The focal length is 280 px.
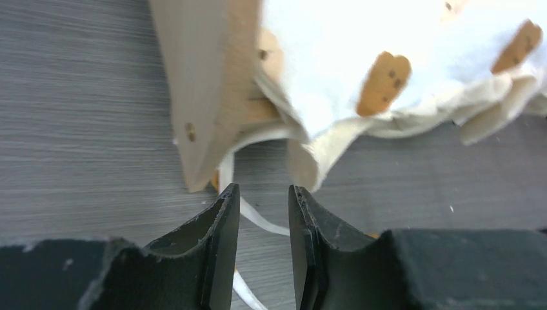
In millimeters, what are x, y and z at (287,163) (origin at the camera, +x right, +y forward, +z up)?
(15, 296, -8)

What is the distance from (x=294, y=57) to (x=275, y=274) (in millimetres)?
200

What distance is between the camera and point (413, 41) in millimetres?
152

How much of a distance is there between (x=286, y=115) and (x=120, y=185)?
0.544 feet

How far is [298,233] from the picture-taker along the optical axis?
9.8 centimetres

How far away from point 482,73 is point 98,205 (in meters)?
0.317

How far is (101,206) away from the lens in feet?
0.742

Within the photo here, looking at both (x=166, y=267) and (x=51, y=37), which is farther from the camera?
(x=51, y=37)

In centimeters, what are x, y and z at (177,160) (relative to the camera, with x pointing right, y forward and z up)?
(-8.9, 25.7, -0.5)

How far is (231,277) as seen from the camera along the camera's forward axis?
0.350ft

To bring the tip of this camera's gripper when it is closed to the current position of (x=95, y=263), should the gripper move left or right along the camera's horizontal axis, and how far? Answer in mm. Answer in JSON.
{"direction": "left", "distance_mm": 17}

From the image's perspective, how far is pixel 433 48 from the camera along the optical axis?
16.9 centimetres

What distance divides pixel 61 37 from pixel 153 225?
19.1 cm

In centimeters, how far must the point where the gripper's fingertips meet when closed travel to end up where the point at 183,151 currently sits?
10.8

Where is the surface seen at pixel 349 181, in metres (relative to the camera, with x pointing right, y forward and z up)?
(0.087, 0.318, -0.029)

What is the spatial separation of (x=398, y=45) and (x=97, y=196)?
0.244 metres

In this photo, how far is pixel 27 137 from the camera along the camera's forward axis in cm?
22.2

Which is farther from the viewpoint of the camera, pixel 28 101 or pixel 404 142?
pixel 404 142

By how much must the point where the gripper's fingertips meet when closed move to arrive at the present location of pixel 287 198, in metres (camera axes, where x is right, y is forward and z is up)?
(0.017, 0.135, -0.025)

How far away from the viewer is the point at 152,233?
23.4cm

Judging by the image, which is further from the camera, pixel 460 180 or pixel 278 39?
pixel 460 180

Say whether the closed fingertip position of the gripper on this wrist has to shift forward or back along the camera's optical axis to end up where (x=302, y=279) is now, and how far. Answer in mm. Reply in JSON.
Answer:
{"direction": "back", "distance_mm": 58}

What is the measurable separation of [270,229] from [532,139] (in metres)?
0.498

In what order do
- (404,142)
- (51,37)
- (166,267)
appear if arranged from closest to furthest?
1. (166,267)
2. (51,37)
3. (404,142)

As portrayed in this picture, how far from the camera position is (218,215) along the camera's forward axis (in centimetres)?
9.8

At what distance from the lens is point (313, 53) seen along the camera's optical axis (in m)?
0.138

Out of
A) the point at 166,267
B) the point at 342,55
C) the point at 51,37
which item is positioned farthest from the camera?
the point at 51,37
